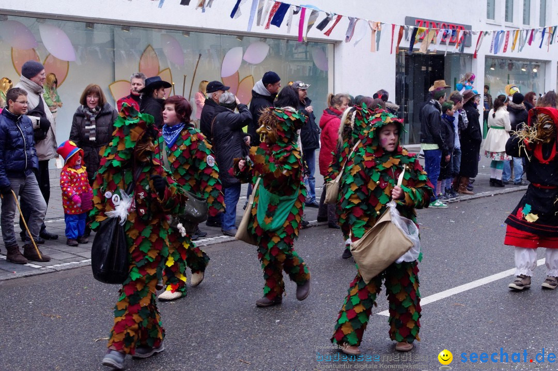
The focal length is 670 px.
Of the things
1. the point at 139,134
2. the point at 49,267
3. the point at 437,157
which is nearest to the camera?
the point at 139,134

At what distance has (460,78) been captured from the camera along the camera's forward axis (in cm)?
2258

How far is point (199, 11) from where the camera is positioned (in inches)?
566

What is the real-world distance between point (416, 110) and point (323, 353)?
17.0 meters

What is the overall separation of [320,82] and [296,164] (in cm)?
1264

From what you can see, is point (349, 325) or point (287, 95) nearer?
point (349, 325)

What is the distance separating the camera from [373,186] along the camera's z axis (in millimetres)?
4773

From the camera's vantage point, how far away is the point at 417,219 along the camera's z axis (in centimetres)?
1010

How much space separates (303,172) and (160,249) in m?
1.91

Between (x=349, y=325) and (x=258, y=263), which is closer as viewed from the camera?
(x=349, y=325)

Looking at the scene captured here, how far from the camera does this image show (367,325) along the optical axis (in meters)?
4.87

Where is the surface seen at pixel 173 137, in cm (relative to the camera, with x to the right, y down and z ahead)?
(-100, -45, 632)

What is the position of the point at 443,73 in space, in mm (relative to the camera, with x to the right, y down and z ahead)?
(5431, -3695, 22172)

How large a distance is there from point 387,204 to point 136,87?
5219 millimetres

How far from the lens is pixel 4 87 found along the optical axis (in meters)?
11.0

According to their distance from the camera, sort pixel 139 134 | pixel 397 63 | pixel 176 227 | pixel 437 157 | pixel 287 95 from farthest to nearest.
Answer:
pixel 397 63
pixel 437 157
pixel 287 95
pixel 176 227
pixel 139 134

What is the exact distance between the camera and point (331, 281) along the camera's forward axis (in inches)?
262

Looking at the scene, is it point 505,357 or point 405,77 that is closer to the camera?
point 505,357

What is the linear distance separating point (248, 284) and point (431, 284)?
1.78 metres

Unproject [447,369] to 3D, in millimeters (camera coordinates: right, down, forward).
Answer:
(1112, 1212, 4414)

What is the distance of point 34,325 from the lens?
215 inches

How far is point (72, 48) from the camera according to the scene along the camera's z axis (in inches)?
503

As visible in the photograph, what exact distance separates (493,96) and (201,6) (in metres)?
15.5
